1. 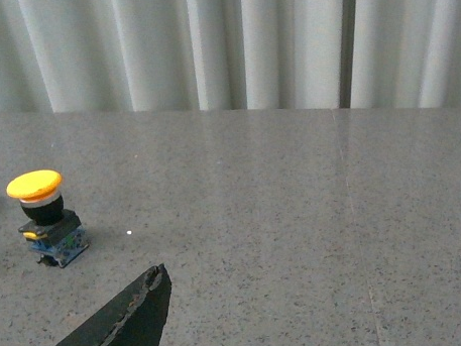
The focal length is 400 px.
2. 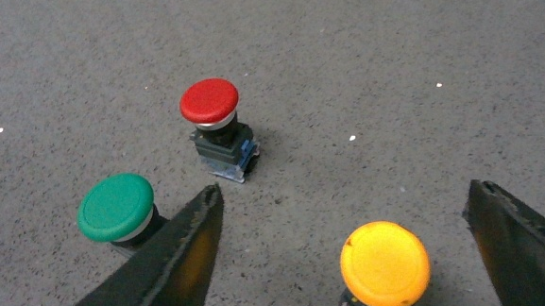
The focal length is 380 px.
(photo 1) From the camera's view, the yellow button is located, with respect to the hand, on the left.
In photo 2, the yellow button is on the right.
